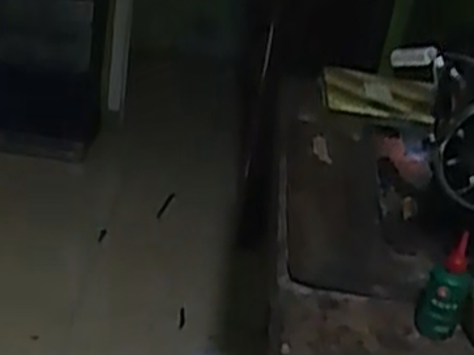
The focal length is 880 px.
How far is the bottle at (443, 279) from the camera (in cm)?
92.5
